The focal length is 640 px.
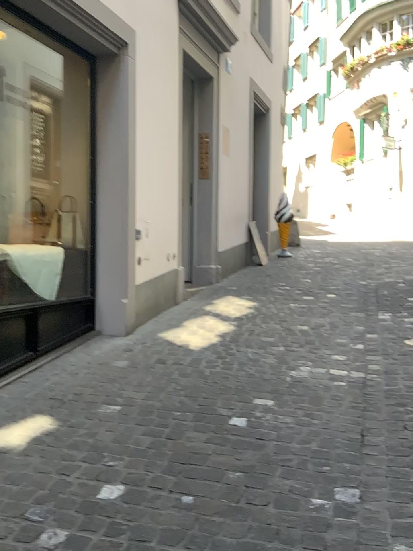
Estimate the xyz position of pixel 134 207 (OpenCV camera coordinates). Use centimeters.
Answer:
(-54, -51, 483)

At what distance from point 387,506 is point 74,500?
115cm

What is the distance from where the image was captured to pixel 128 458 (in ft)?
9.01

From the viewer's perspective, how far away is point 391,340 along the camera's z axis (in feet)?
14.7

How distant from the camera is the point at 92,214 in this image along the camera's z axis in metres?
4.99

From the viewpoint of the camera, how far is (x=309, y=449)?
9.32ft

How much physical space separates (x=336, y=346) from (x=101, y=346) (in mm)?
1603

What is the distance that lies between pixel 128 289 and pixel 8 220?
101cm

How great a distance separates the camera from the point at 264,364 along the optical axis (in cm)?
403

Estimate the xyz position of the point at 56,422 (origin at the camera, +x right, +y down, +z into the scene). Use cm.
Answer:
(-72, 71, 312)

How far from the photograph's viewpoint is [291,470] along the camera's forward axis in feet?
8.69

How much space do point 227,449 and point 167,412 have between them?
0.51 meters

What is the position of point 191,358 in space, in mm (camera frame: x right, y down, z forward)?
(-93, 535, 4151)

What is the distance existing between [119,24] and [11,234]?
1.70m

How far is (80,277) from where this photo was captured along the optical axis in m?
4.91

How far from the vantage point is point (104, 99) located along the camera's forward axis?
482 cm

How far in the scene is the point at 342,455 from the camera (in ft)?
9.11
